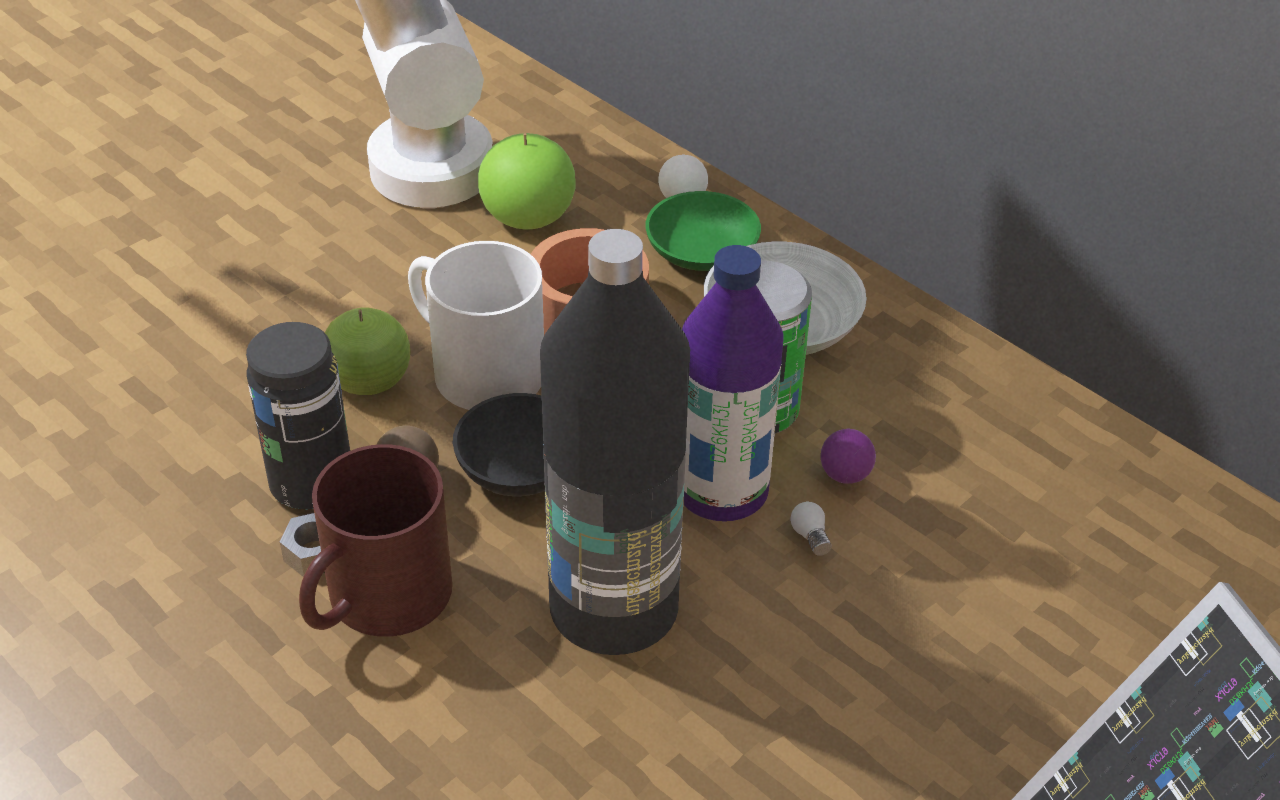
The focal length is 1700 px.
true distance the point at x=1013, y=436 to the bottle at x=614, y=454: 0.41 m
distance camera to the mug at x=383, y=566: 1.09 m
the bottle at x=614, y=454 z distance from camera: 0.99 m
